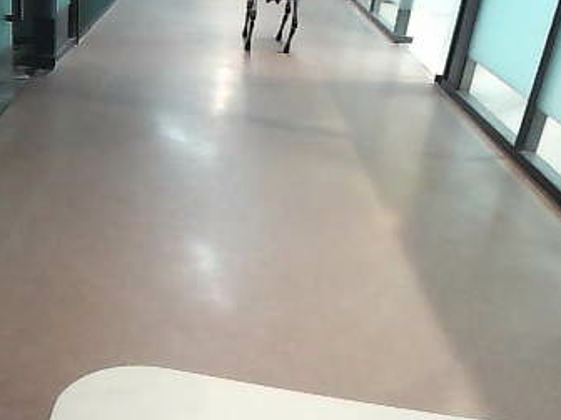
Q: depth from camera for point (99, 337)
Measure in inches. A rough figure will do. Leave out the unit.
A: 69
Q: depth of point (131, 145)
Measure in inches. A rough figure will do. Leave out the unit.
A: 119
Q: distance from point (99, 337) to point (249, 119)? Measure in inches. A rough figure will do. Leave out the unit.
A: 79
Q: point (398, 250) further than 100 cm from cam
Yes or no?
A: yes
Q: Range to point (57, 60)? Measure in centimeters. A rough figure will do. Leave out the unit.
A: 417
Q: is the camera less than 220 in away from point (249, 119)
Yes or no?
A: yes
